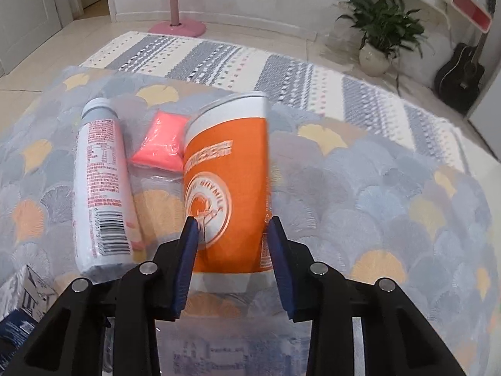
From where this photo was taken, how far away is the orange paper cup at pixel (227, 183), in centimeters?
12.9

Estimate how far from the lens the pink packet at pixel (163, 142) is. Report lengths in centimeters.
19.9

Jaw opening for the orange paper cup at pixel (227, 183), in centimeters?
5.4

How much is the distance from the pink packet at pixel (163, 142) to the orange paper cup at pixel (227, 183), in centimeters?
9.7

